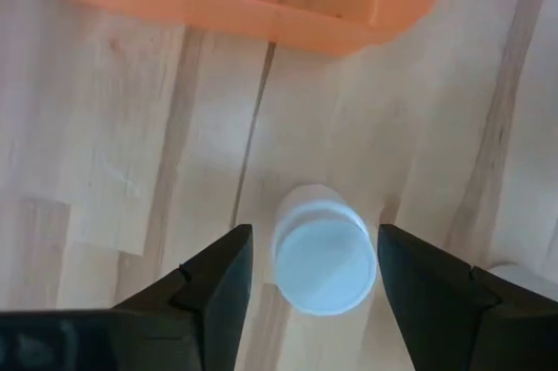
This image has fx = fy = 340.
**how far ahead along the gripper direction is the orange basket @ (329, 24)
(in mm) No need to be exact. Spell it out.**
thirty-five millimetres

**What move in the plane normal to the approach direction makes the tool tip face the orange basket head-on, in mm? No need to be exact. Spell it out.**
right by three millimetres, then up by sixty-six millimetres

